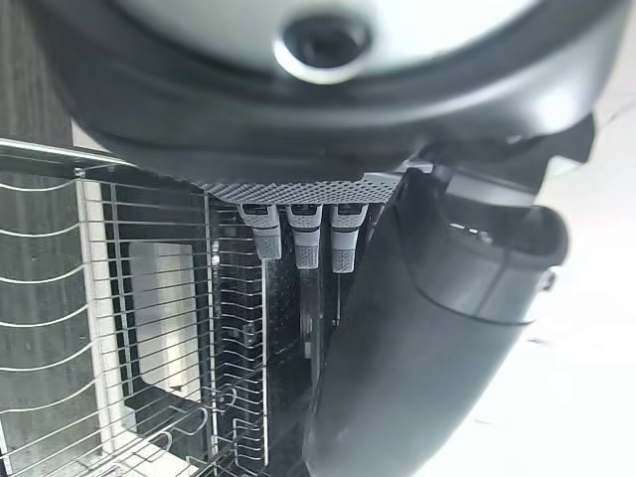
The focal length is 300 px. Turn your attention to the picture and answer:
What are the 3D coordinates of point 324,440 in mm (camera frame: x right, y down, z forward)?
(-2, 54, 86)

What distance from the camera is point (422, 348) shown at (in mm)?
66

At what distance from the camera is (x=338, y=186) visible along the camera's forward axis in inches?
3.94

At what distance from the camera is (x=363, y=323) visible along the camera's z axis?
7.2cm

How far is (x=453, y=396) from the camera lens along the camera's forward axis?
0.069 meters

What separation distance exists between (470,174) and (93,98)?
0.072 m

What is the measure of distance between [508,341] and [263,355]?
0.465m

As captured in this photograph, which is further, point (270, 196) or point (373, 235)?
point (270, 196)

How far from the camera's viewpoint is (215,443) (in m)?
0.524

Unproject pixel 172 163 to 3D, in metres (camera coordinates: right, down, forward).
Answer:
(-0.033, -0.018, 0.062)

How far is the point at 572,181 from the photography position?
0.672m

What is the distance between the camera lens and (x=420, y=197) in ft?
0.211

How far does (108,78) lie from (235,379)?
21.04 inches

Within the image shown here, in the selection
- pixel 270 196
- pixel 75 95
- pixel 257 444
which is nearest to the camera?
pixel 75 95

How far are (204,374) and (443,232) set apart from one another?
1.904 ft

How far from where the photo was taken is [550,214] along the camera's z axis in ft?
0.202

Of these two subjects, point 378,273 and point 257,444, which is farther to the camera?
point 257,444

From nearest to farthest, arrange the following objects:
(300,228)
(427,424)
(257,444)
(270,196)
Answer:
(427,424) → (270,196) → (300,228) → (257,444)

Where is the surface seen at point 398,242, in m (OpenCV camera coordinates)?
(0.015, -0.001, 0.065)

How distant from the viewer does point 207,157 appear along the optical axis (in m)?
0.061

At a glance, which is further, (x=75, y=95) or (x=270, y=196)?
(x=270, y=196)

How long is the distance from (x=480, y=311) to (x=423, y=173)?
0.031 m
